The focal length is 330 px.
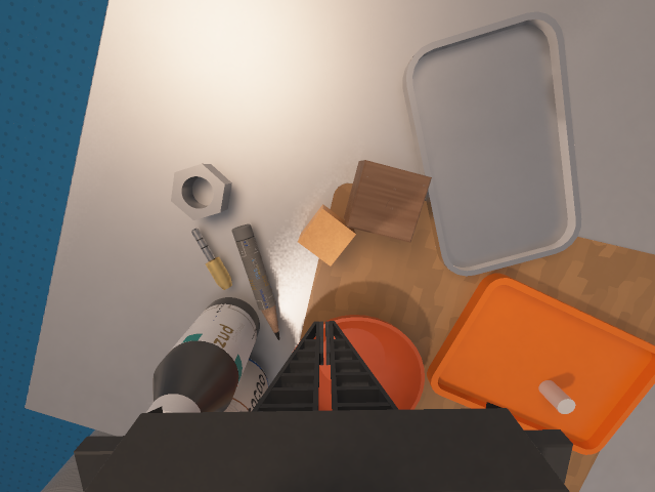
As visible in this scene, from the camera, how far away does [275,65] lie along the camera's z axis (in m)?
0.248

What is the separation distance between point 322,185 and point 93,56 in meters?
1.140

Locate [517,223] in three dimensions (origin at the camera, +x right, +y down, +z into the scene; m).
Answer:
(0.160, -0.018, 0.273)

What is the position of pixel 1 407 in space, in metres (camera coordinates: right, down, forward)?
(-1.285, 0.635, 1.281)

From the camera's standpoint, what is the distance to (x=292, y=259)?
0.284 meters

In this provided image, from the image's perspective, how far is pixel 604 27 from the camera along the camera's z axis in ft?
0.797

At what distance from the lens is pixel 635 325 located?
29.9 cm

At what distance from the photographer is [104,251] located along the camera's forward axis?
28.1cm

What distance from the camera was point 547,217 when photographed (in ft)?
0.893

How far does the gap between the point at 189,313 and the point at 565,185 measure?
33.9 cm

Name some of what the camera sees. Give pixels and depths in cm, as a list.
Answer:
- tray [495, 142]: 25.8 cm
- nut [187, 197]: 25.9 cm
- marker [257, 274]: 27.0 cm
- plug [214, 262]: 27.2 cm
- bottle [207, 360]: 20.5 cm
- cube [326, 235]: 24.5 cm

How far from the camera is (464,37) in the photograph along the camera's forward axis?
0.761ft

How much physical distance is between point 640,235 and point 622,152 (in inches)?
2.95

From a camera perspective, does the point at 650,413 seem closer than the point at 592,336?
No

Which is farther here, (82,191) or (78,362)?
(78,362)

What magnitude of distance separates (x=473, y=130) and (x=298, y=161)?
0.460 ft

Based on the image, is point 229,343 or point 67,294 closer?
point 229,343

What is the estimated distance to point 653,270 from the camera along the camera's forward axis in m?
0.287
